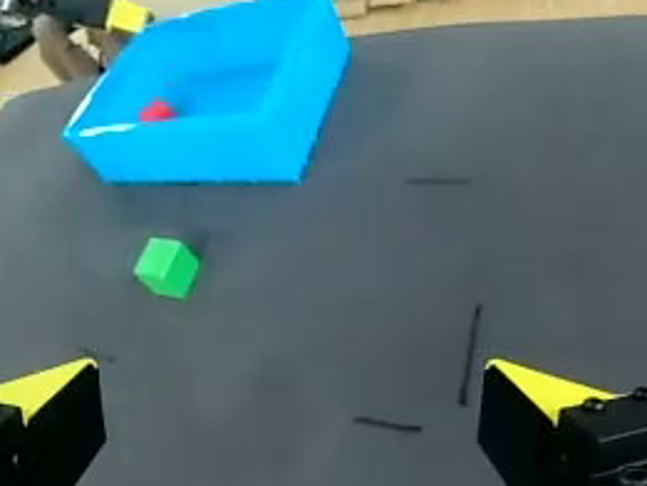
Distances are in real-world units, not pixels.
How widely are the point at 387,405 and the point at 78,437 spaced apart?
19.5 centimetres

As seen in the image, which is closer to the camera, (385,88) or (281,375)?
(281,375)

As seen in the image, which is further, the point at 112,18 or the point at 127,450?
the point at 112,18

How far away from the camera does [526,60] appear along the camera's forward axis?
37.7 centimetres

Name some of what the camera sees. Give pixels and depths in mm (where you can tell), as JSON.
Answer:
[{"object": "red cube", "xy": [157, 110]}, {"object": "green cube", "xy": [167, 266], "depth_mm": 348}, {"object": "box", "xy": [202, 152], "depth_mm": 387}, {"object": "table", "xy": [613, 231], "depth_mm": 273}]

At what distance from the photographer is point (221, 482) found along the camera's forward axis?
0.900 feet

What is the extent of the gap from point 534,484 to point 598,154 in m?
0.279

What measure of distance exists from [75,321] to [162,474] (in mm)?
166

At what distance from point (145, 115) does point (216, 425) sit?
0.304 meters

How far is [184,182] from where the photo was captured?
1.443 feet

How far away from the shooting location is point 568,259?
27.6 cm

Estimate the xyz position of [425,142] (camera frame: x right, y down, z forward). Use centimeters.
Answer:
(7.3, -7.1, 36.7)

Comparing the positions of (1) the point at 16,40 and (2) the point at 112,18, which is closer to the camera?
(2) the point at 112,18

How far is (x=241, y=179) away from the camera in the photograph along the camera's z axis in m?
0.409

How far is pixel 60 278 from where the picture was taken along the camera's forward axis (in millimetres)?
429

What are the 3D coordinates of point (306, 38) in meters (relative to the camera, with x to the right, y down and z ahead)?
(-0.013, -0.153, 0.374)

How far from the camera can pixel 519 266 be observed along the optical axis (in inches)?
11.27

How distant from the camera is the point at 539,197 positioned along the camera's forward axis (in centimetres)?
30.6
